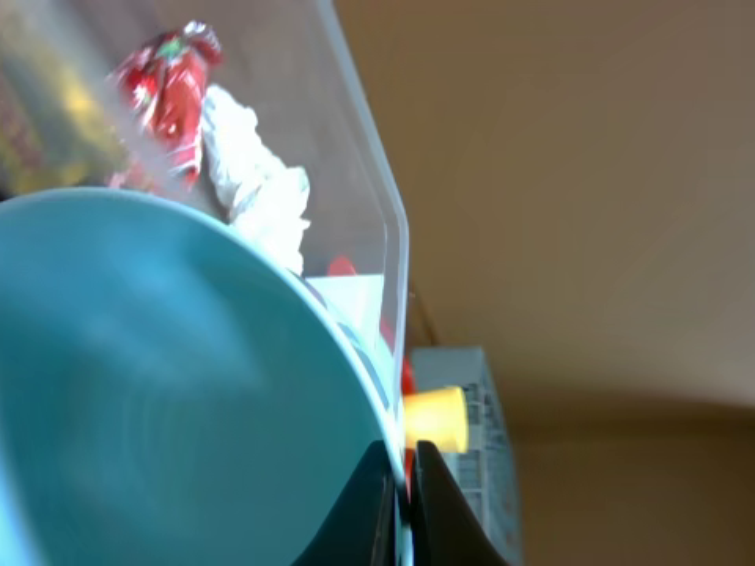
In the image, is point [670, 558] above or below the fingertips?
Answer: In the image, point [670, 558] is below the fingertips.
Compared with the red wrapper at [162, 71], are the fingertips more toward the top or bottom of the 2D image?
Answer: The fingertips are nearer the bottom of the 2D image than the red wrapper at [162, 71].
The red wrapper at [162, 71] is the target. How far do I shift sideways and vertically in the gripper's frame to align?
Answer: Aligning the claw with the red wrapper at [162, 71] in the end effector's frame takes 11.5 cm left and 5.8 cm up.
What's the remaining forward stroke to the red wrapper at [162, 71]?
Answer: Roughly 18.8 cm.
